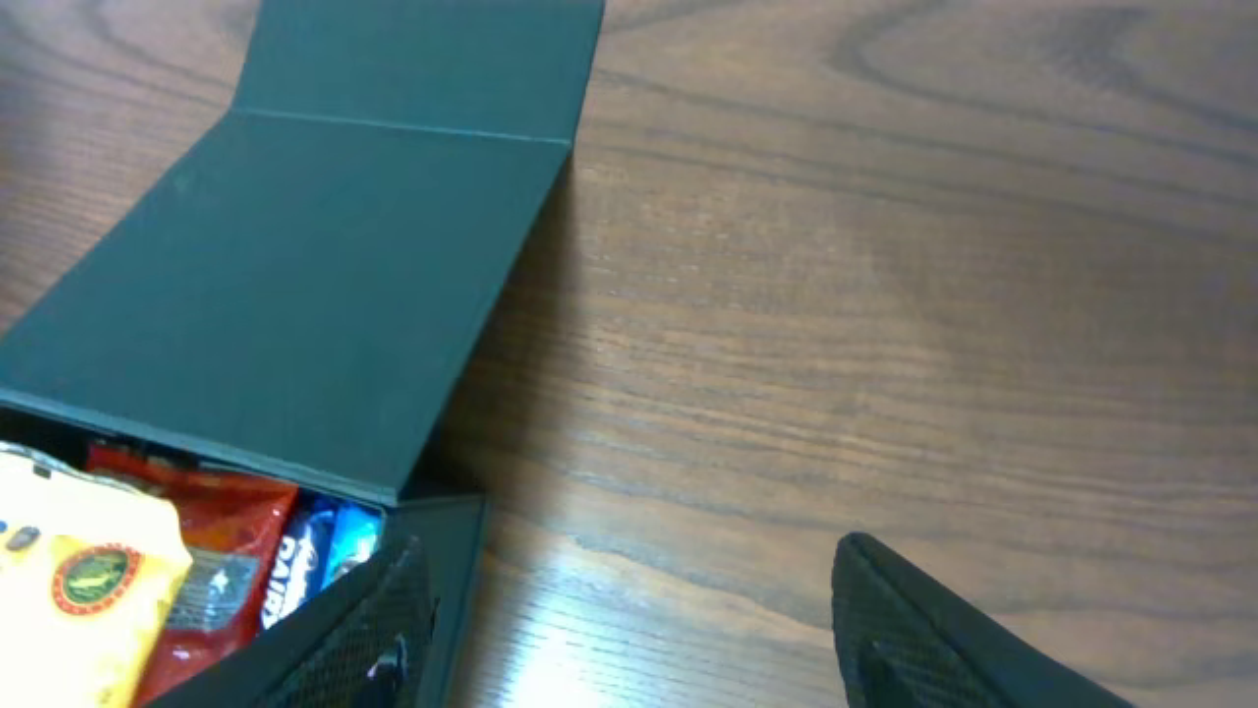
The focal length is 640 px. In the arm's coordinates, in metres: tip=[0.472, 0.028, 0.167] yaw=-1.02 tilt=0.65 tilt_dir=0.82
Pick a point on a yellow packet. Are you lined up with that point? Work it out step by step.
Yellow packet: at (93, 553)
Going straight down, the gripper lands at: (709, 515)
Gap right in the image ≈ -0.214 m
Gap up in the image ≈ -0.013 m
Image right, in the arm's axes = (cos(yaw), sin(yaw)) = (cos(-1.02), sin(-1.02)) = (0.523, -0.852)
Image up, in the arm's axes = (-sin(yaw), cos(yaw)) = (0.852, 0.523)
Move = gap right * image right + gap up * image up = -0.214 * (0.523, -0.852) + (-0.013) * (0.852, 0.523) = (-0.123, 0.176) m
Goal = tip + move = (0.472, 0.028) + (-0.123, 0.176) = (0.349, 0.204) m
Distance to move = sqrt((-0.123)^2 + 0.176^2) = 0.215 m
Lined up (within 0.02 m)? 0.215 >= 0.02, so no
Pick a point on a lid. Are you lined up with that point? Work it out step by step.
Lid: at (250, 335)
Going straight down, the gripper lands at: (709, 515)
Gap right in the image ≈ -0.177 m
Gap up in the image ≈ 0.070 m
Image right, in the arm's axes = (cos(yaw), sin(yaw)) = (cos(-1.02), sin(-1.02)) = (0.523, -0.852)
Image up, in the arm's axes = (-sin(yaw), cos(yaw)) = (0.852, 0.523)
Move = gap right * image right + gap up * image up = -0.177 * (0.523, -0.852) + 0.070 * (0.852, 0.523) = (-0.033, 0.187) m
Goal = tip + move = (0.472, 0.028) + (-0.033, 0.187) = (0.439, 0.215) m
Distance to move = sqrt((-0.033)^2 + 0.187^2) = 0.190 m
Lined up (within 0.02 m)? 0.190 >= 0.02, so no
